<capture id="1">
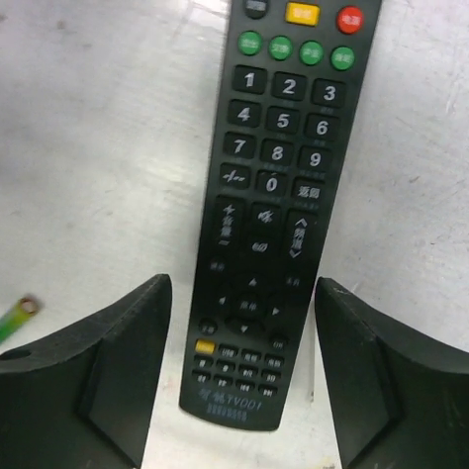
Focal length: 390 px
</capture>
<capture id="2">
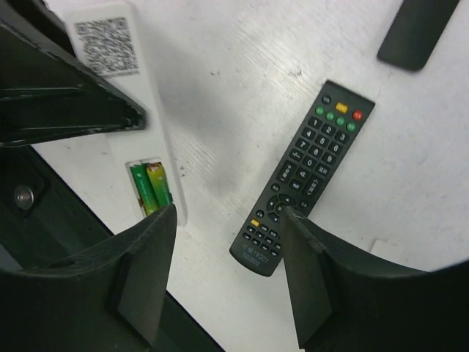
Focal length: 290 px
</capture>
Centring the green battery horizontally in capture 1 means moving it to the right.
